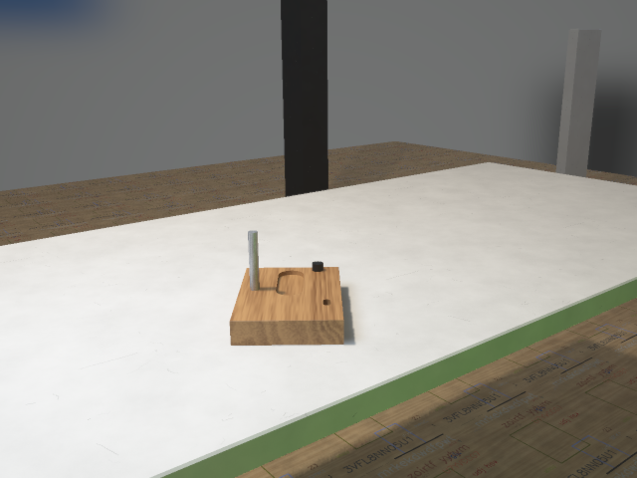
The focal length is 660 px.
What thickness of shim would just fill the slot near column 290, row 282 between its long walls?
Approximately 3.0cm.

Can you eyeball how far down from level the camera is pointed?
Approximately 16 degrees.

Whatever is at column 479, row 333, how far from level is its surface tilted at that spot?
Approximately 0 degrees.

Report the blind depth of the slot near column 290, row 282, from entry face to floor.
Approximately 0.5cm.

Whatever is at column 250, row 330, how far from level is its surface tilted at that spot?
Approximately 90 degrees.

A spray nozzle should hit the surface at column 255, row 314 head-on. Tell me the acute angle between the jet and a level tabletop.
Approximately 90 degrees.

